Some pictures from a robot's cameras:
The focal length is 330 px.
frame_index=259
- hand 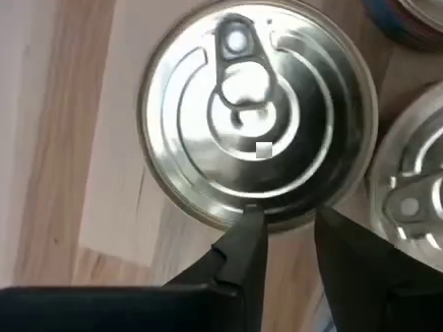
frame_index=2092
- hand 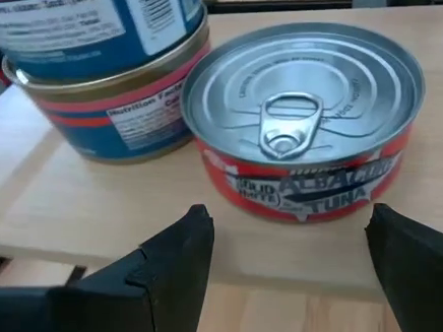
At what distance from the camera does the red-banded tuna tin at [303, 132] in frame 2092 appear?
Looks like 10.2 cm.
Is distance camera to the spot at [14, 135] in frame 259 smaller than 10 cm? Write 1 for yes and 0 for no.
0
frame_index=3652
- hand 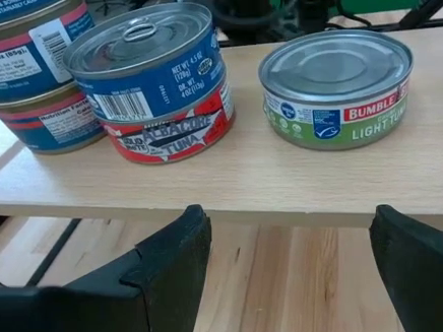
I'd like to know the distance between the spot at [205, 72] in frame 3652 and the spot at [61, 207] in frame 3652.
Approximately 10.9 cm.
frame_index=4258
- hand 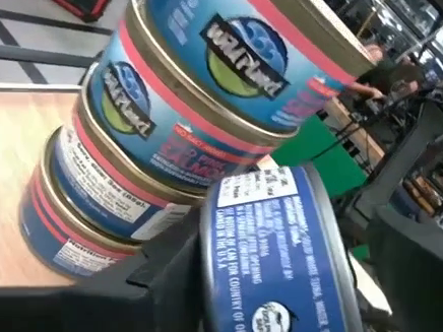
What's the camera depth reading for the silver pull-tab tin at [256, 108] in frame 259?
Depth: 12.8 cm.
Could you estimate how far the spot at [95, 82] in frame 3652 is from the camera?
The camera is 16.9 cm from the spot at [95, 82] in frame 3652.
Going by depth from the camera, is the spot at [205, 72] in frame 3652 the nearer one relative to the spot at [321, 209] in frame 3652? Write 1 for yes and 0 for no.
0
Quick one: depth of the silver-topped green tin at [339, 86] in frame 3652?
15.9 cm or so.
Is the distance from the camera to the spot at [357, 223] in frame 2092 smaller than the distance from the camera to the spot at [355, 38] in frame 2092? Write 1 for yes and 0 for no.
1
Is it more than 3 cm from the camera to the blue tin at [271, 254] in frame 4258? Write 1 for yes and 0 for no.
1
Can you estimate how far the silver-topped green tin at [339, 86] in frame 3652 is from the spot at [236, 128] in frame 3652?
About 7.3 cm, straight-line.
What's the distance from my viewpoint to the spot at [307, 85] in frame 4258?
Around 10.5 cm.
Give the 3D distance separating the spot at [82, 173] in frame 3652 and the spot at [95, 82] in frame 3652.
Roughly 6.6 cm.
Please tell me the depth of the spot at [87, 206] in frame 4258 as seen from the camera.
About 14.6 cm from the camera.
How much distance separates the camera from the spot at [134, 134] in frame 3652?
18.6 cm or so.
